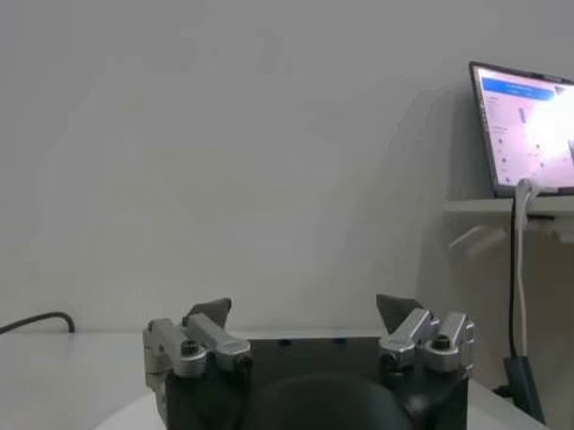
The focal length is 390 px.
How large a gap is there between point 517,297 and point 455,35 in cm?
50.6

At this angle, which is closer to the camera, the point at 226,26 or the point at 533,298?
the point at 226,26

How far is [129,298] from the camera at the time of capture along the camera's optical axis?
58.4cm

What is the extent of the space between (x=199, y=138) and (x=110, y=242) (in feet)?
0.673

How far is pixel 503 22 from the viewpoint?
744 mm

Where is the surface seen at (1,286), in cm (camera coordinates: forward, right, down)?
(54.9, -40.1, 10.1)

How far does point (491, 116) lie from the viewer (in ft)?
2.164

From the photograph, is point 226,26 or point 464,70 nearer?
point 226,26

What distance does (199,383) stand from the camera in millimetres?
134

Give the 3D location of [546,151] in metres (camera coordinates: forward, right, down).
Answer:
(0.672, 0.460, -0.113)

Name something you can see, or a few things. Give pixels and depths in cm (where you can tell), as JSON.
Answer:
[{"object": "laptop", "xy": [555, 130], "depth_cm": 69.6}, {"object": "cable", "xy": [519, 269]}]

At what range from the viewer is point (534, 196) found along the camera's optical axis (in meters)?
0.481

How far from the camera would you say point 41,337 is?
1.766 feet

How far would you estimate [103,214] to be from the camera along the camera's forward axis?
0.577 meters

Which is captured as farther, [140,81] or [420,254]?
[420,254]

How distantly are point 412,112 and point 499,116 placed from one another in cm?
14.9

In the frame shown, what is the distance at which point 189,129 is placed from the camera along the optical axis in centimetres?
60.5

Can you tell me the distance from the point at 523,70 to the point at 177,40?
25.86 inches
